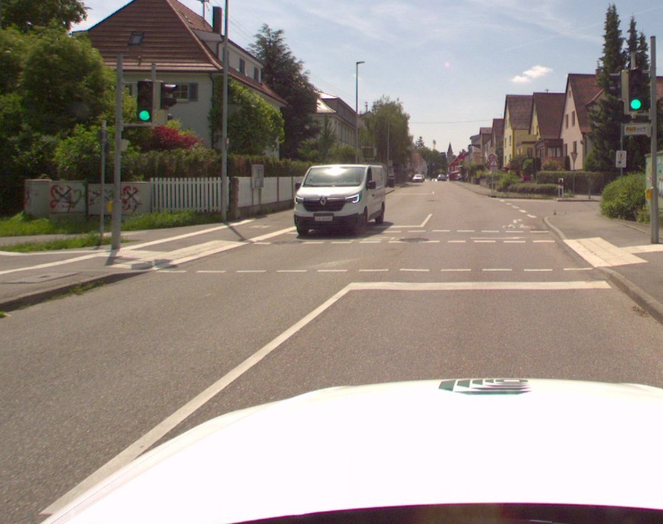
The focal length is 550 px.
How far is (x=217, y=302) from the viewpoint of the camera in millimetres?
7970

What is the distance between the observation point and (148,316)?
741 centimetres

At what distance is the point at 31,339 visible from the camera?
680 cm

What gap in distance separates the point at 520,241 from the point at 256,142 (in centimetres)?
2197

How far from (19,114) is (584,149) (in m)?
38.3

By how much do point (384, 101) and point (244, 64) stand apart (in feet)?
122

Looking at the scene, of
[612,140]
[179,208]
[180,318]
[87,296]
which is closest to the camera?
[180,318]

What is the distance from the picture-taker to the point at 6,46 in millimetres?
26467

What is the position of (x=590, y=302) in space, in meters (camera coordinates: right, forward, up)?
(3.16, 6.31, -0.55)

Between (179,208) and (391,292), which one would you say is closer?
(391,292)

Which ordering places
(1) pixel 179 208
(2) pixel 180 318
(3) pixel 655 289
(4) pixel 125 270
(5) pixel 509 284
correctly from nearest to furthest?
(3) pixel 655 289, (2) pixel 180 318, (5) pixel 509 284, (4) pixel 125 270, (1) pixel 179 208

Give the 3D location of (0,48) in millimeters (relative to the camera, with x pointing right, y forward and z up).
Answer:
(-13487, 26495, 9136)

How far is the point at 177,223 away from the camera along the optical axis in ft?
61.6

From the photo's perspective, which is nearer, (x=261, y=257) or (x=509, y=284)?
(x=509, y=284)

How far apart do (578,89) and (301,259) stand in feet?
142

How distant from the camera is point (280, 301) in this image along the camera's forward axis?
771cm

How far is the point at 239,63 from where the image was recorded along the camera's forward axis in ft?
123

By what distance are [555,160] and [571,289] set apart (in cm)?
4516

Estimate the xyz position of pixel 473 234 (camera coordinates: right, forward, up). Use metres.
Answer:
(3.90, 14.68, 0.68)

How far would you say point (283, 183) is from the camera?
24.6m

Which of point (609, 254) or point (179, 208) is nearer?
point (609, 254)

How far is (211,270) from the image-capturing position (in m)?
11.0

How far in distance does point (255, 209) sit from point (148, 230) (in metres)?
3.92
